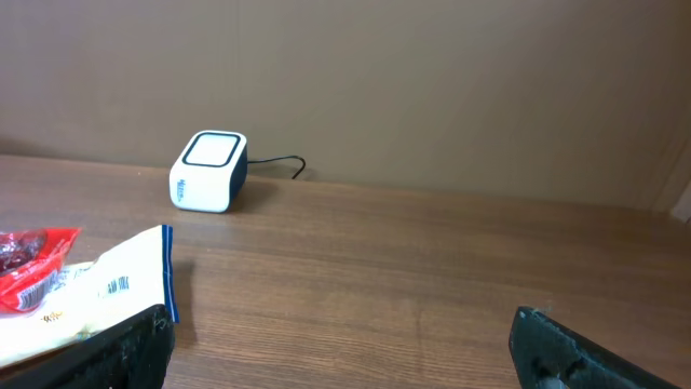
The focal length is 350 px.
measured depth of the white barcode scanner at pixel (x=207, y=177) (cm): 49.0
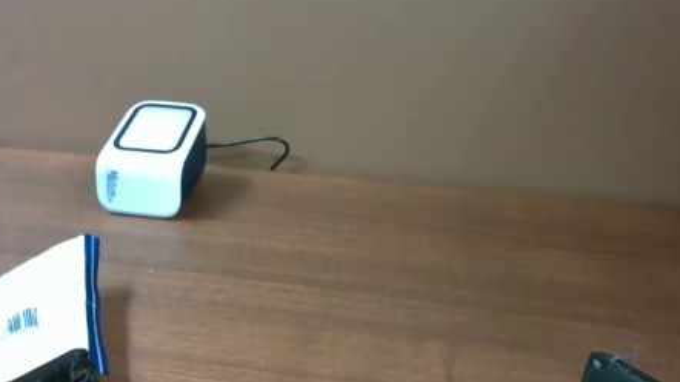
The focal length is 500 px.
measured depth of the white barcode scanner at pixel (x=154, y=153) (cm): 50.2
